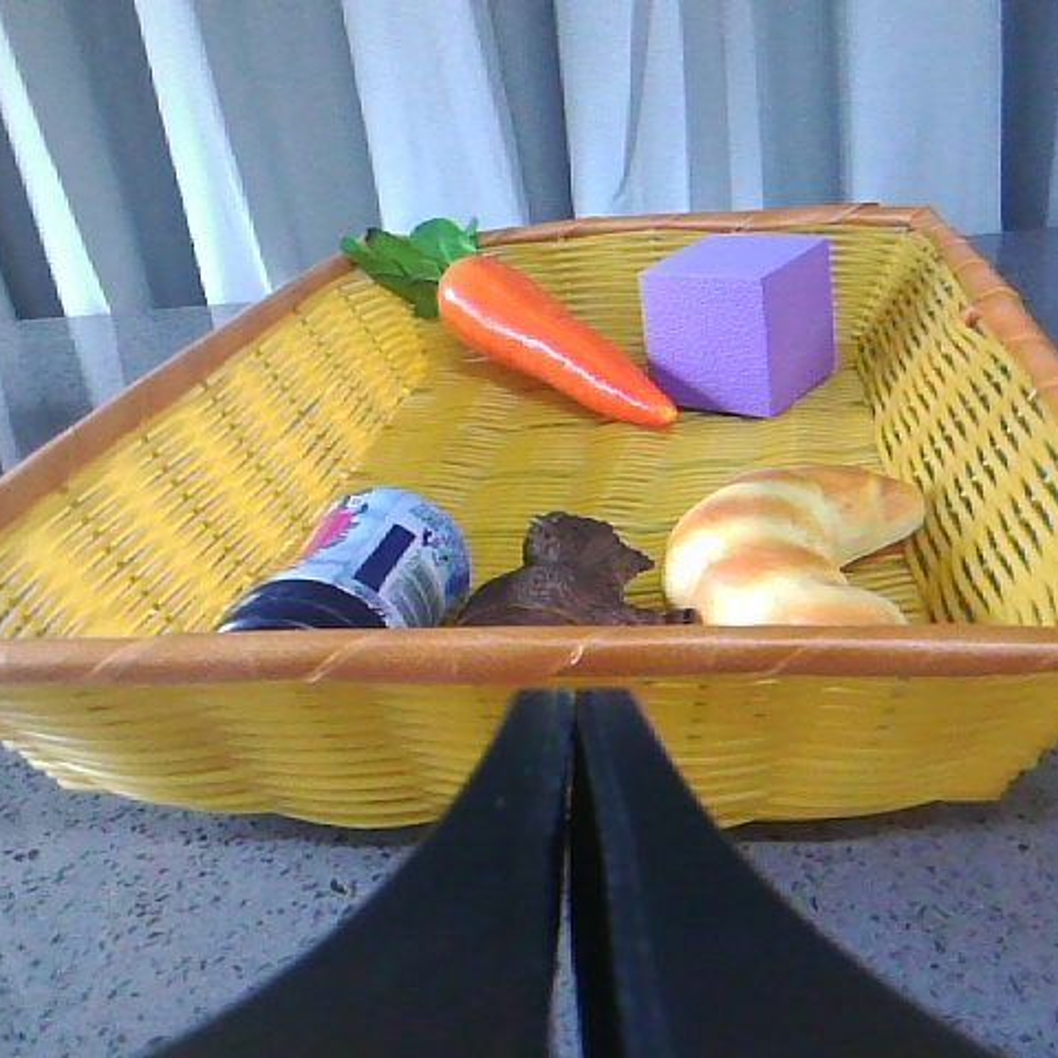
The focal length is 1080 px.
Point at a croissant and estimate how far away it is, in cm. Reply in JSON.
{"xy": [757, 556], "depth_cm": 28.2}
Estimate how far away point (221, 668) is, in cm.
20.6
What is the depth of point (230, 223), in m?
0.74
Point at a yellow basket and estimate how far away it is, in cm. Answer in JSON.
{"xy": [45, 618], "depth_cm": 28.5}
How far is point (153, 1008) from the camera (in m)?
0.23
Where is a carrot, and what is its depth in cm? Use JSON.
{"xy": [492, 307], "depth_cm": 48.6}
